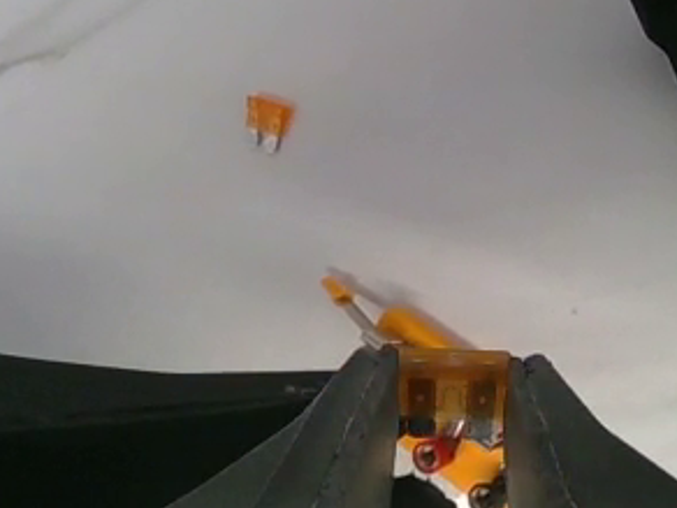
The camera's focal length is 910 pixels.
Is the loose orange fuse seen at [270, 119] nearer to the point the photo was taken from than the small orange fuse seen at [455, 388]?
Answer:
No.
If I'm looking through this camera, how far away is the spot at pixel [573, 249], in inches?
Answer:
About 11.5 inches.
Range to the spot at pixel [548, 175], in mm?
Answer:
About 295 millimeters.
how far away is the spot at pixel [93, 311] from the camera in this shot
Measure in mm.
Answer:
About 422 millimeters.
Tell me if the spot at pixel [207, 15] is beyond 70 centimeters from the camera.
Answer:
No.
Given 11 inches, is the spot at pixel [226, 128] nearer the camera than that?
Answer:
No.
